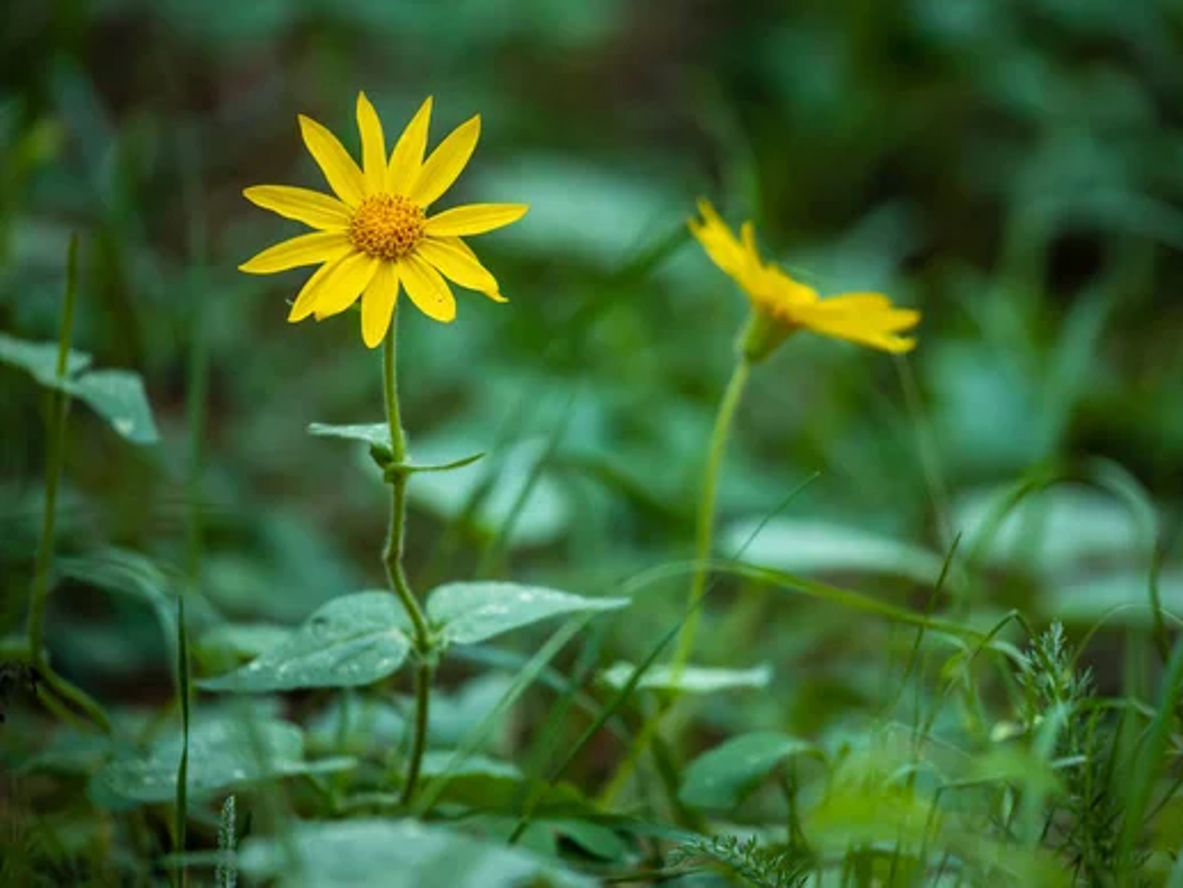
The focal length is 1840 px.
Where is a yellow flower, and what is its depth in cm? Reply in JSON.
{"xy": [383, 225], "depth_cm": 37.3}
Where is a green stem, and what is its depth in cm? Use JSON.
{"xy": [397, 568], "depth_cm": 37.5}
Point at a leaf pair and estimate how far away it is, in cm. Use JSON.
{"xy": [390, 641], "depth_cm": 37.9}
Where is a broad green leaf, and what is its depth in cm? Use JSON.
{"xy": [211, 760], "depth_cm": 38.5}
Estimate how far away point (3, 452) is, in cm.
54.8
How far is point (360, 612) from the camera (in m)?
0.38
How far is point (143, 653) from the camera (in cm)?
54.4
